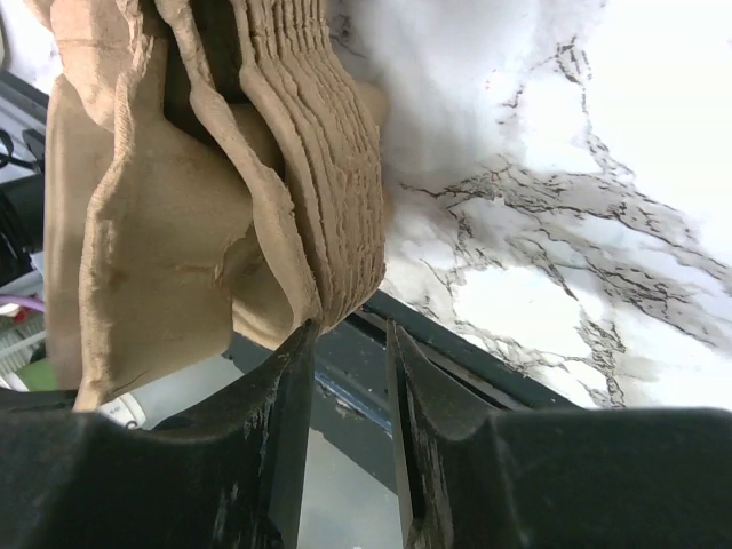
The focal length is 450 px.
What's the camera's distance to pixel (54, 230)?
16.2 centimeters, roughly.
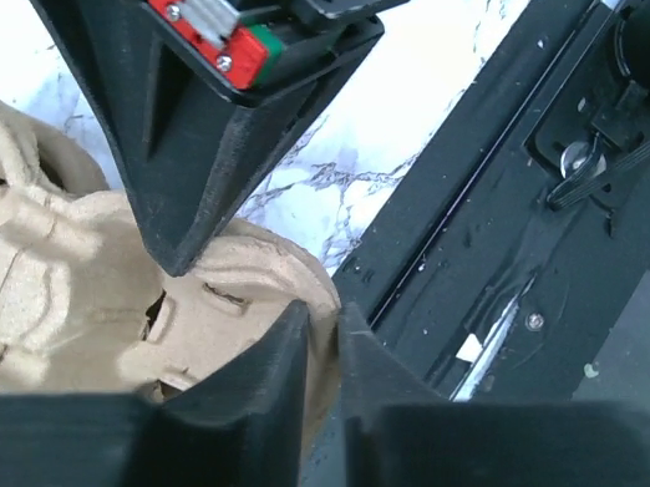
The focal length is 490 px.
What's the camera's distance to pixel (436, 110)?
28.5 centimeters, roughly.
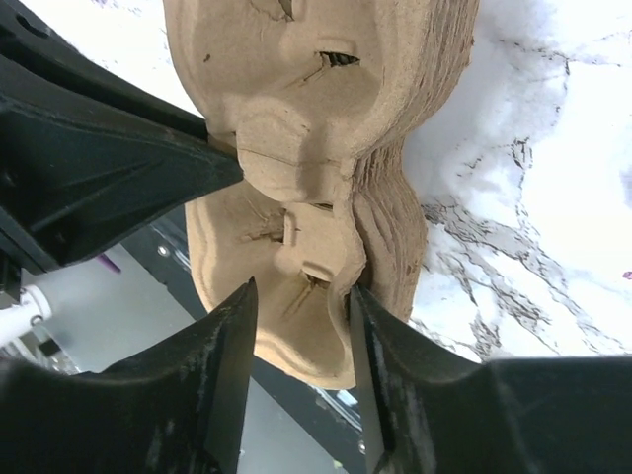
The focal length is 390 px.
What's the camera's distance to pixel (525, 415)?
3.1 centimeters, roughly.
